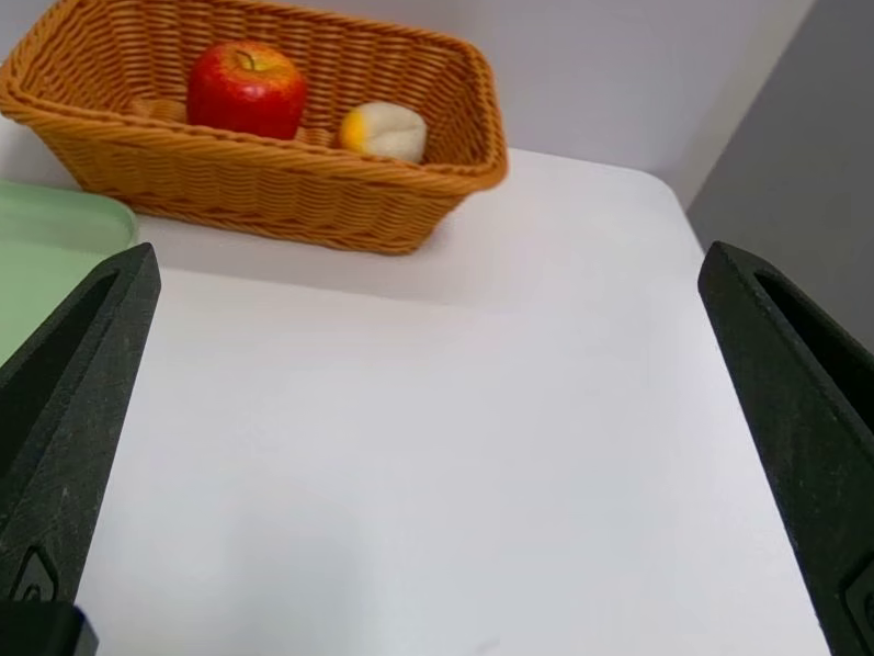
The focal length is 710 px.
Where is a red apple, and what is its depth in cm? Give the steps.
Position in the image: (245, 79)
Edge pixels: (189, 77), (305, 97)
Size in the image = √((305 − 189)² + (97 − 77)²) = 118 px
True size ≈ 7.4 cm
Distance = focal length × true size / size in the image = 710 × 7.4 / 118 = 44.5 cm
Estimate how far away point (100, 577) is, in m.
0.294
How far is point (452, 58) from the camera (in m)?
0.529
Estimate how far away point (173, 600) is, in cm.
29.2
